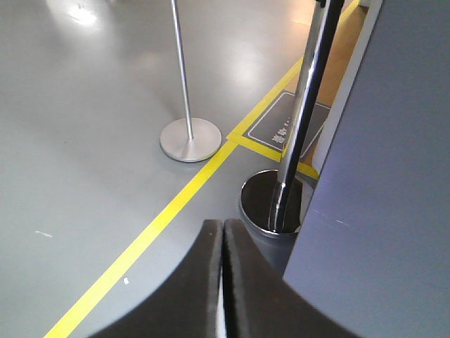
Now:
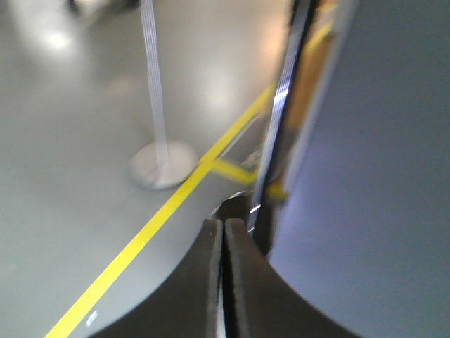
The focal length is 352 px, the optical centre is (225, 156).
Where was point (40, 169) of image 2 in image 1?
[74, 142]
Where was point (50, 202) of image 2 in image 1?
[84, 174]
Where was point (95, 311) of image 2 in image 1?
[127, 278]
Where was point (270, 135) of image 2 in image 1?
[300, 112]
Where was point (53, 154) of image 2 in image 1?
[86, 128]
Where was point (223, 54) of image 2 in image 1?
[252, 26]
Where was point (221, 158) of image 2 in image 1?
[249, 134]
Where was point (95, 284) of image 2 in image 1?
[128, 252]
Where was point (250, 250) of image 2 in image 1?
on the gripper
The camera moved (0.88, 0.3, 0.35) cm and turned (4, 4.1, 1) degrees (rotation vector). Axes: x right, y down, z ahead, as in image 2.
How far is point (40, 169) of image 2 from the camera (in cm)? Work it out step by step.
Same point in image 1: (74, 142)
Lens distortion: small
Corrected for the turn = (74, 142) rotated by (-4, -4.1, -1) degrees = (43, 169)
Parallax in x = 43 - 40 = 3 px, too small to triangulate
Depth ~ 148.3 cm
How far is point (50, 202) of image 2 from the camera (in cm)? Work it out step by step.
Same point in image 1: (84, 174)
Lens distortion: small
Corrected for the turn = (84, 174) rotated by (-4, -4.1, -1) degrees = (53, 203)
Parallax in x = 53 - 50 = 3 px, too small to triangulate
Depth ~ 133.9 cm
